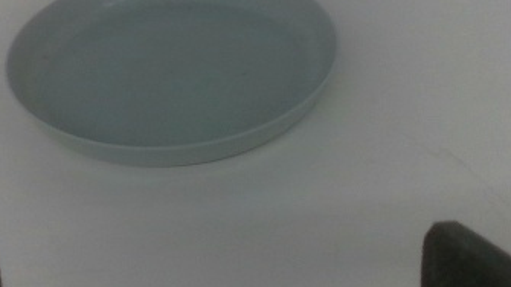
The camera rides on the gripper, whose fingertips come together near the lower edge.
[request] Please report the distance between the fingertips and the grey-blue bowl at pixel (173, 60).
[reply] About 295 millimeters.
